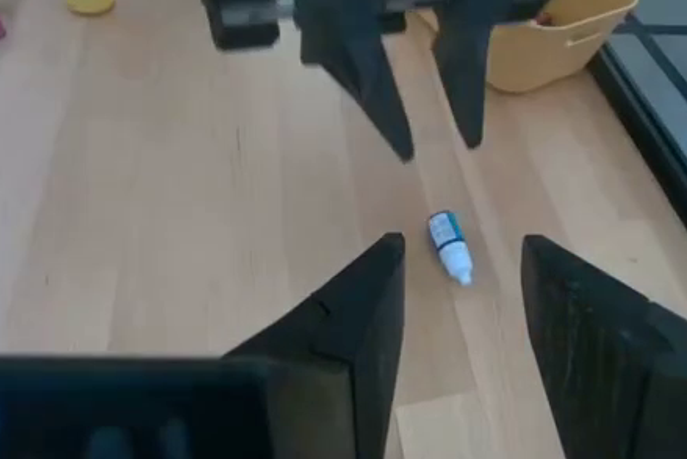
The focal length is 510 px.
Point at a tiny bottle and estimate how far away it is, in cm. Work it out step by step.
Pixel: (449, 245)
Edges: (437, 212), (465, 283)
Size in pixels = sqrt((465 - 437)^2 + (283 - 212)^2) = 76 px
Physical size: about 4.9 cm
Distance from the camera = focal length * physical size / size in pixels = 510 * 4.9 / 76 = 32.9 cm
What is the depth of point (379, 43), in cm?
24.0
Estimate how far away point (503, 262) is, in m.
0.332
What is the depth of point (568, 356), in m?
0.082
